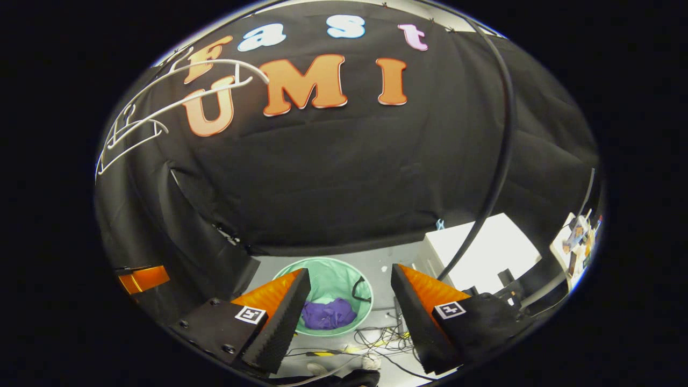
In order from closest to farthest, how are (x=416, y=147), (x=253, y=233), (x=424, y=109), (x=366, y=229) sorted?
(x=424, y=109), (x=416, y=147), (x=253, y=233), (x=366, y=229)

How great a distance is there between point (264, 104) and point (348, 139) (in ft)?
1.44

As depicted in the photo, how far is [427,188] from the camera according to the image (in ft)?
3.54

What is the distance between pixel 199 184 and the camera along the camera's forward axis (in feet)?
2.39

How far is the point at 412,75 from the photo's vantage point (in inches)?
23.75

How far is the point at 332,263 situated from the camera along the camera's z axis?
0.72m

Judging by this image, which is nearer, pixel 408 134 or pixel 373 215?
pixel 408 134

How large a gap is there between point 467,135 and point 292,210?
1258 mm

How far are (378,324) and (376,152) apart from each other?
3.757ft

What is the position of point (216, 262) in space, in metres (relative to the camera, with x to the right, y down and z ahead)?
(-0.879, 0.498, 0.855)

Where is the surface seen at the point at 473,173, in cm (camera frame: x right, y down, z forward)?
(93.9, -19.9, 99.3)

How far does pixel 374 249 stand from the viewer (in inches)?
55.43

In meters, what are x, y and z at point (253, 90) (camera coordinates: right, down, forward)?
(-0.394, -0.524, 0.524)

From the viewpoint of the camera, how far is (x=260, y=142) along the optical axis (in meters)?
0.69

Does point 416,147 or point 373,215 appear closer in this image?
point 416,147

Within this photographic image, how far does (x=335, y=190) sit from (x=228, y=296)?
1152 millimetres

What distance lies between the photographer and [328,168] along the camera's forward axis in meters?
0.86

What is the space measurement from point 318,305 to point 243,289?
0.69m

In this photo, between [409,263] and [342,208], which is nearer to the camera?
[342,208]

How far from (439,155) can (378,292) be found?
44.86 inches

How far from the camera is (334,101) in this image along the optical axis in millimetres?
653

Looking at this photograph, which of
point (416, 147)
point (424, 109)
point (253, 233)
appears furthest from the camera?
point (253, 233)

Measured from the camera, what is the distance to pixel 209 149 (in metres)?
0.62
